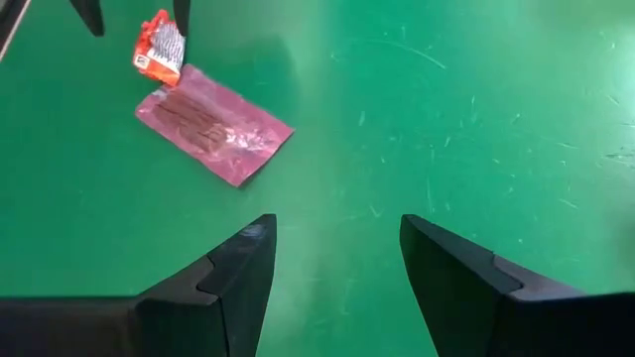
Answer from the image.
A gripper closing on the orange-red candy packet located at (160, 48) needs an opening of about 4 centimeters.
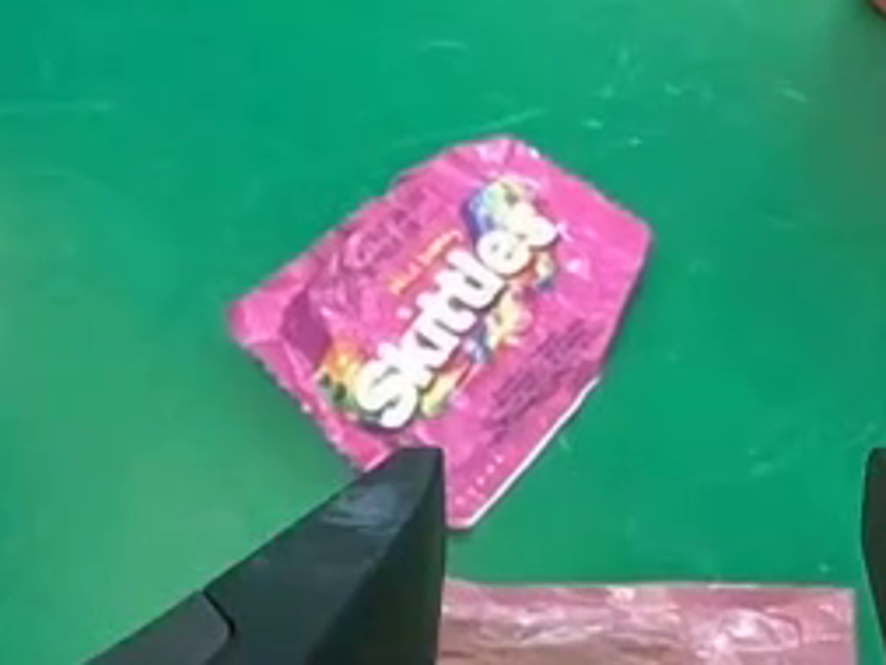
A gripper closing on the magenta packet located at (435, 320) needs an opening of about 8 centimeters.
